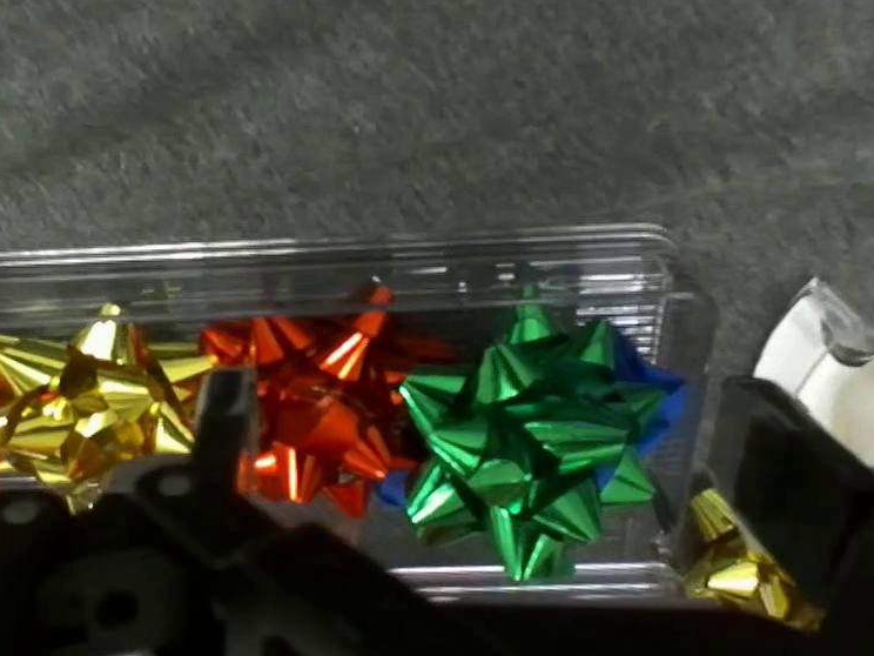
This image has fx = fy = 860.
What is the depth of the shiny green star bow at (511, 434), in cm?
20.7
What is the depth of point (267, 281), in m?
0.229
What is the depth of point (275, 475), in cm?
21.9
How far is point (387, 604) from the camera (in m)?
0.086
